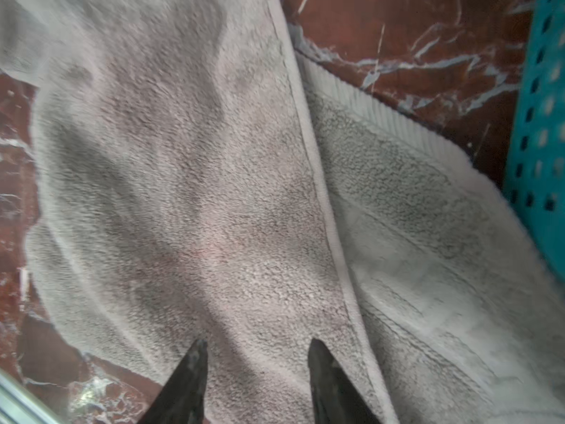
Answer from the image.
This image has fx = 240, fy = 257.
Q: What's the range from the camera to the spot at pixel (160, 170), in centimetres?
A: Approximately 14.4 centimetres.
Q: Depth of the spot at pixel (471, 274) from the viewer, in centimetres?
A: About 13.3 centimetres.
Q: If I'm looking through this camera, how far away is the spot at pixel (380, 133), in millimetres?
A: Maybe 139 millimetres.
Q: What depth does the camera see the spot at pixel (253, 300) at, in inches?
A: Approximately 6.0 inches.
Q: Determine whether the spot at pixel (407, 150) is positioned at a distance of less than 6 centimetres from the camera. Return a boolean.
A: False
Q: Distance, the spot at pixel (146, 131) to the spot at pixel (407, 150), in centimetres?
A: That's roughly 15.3 centimetres.
